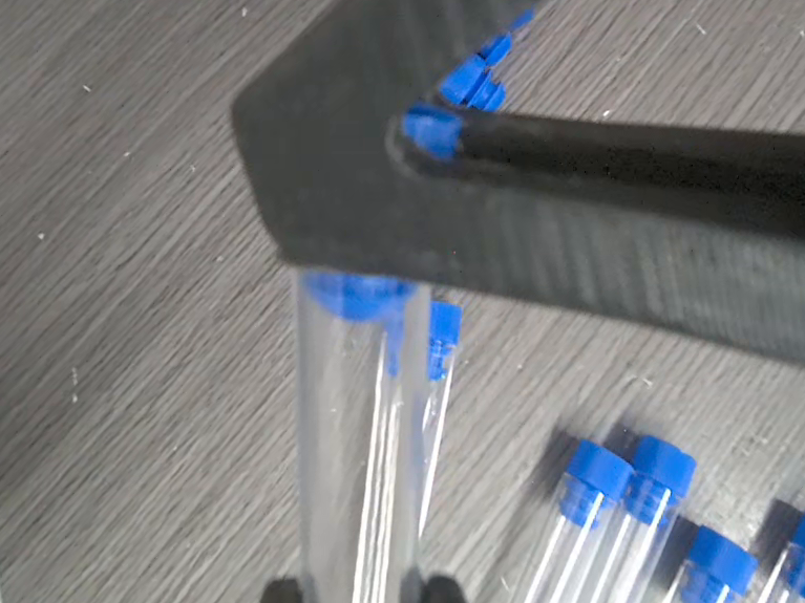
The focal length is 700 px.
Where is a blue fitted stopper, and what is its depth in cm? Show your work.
Location: (661, 467)
Endpoints: (644, 522), (670, 444)
Size in the image = √((670 − 644)² + (522 − 444)²) = 82 px
True size ≈ 2.1 cm
Depth = focal length × true size ÷ size in the image = 700 × 2.1 ÷ 82 = 17.9 cm
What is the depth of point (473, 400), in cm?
20.4
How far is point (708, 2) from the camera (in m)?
0.23
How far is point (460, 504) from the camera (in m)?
0.20
